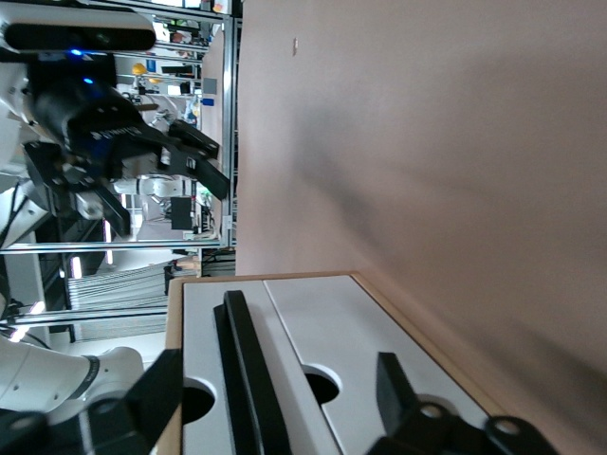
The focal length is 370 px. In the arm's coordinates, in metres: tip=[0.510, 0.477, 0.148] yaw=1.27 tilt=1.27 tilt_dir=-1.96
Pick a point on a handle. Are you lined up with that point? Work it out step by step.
Handle: pixel (247, 379)
Where the gripper would land, going straight down: (532, 327)
Offset right in the image ≈ -0.044 m
Offset up in the image ≈ -0.025 m
Image right, in the arm's axes = (cos(yaw), sin(yaw)) = (cos(1.27), sin(1.27)) = (0.296, 0.955)
Image up, in the arm's axes = (-sin(yaw), cos(yaw)) = (-0.955, 0.296)
Move = offset right × image right + offset up × image up = -0.044 × (0.296, 0.955) + (-0.025) × (-0.955, 0.296) = (0.011, -0.049) m
Goal = tip + move = (0.510, 0.477) + (0.011, -0.049) = (0.521, 0.428) m
Length of the move = √(0.011² + (-0.049)²) = 0.050 m
Lined up (within 0.02 m)? 0.050 ≥ 0.02, so no
